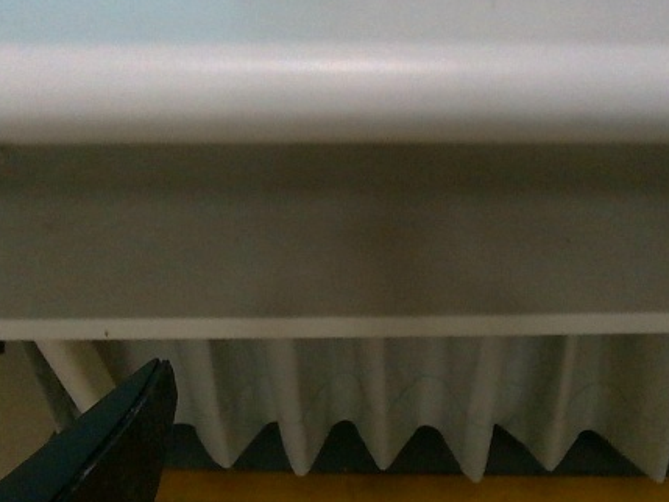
Q1. Estimate how far the spot at <357, 381> lies from the spot at <460, 440> in the physical scene.
[a] 32 cm [b] 16 cm
A1. [b]

Q2. Compare the depth of the spot at <230, 441> and the spot at <119, 443>. Which is farther?
[a] the spot at <119, 443> [b] the spot at <230, 441>
A2. [b]

Q3. Tell me the distance between the camera and the spot at <315, 466>.
[a] 87 cm [b] 243 cm [c] 145 cm [d] 52 cm
A3. [a]

Q4. Is the spot at <357, 381> more distant from the camera than 200 cm?
[a] No [b] Yes
A4. [a]

Q5. In three-dimensional space, how far apart are the spot at <315, 466> and the spot at <208, 470>?
[a] 15 cm [b] 8 cm [c] 4 cm
A5. [a]

